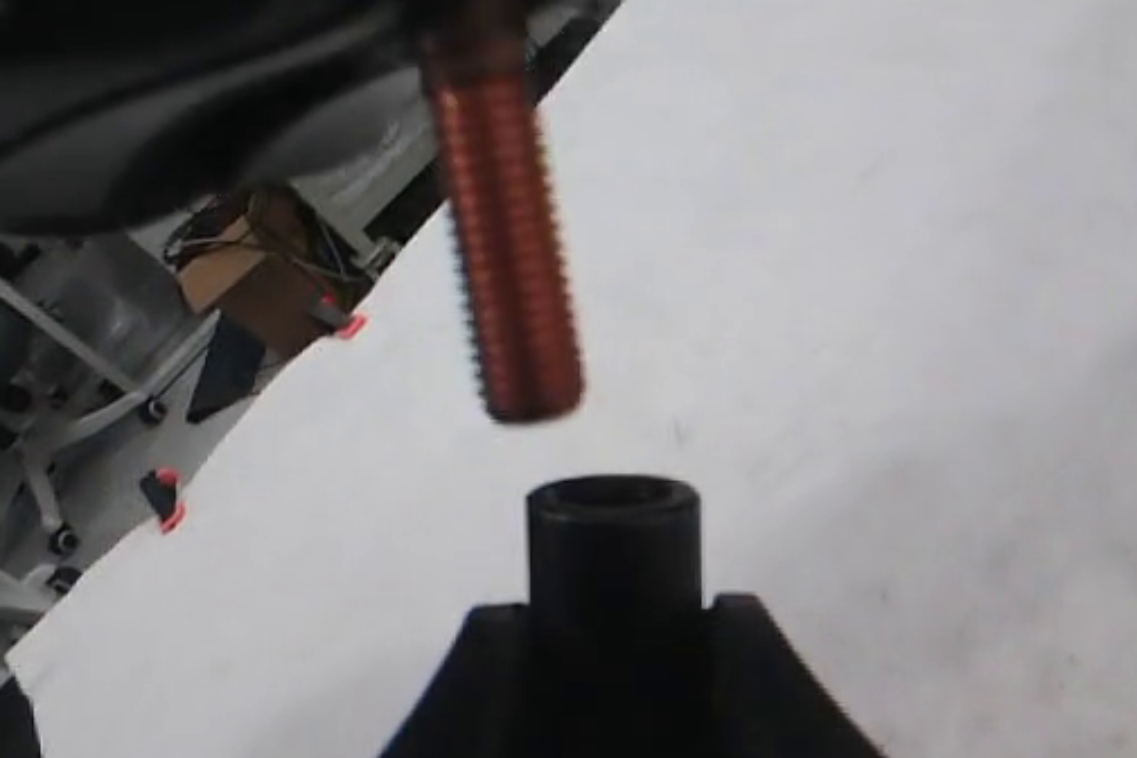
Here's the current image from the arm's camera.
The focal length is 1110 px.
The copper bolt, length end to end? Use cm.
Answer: Around 3.4 cm.
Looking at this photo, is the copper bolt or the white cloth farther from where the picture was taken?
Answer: The white cloth.
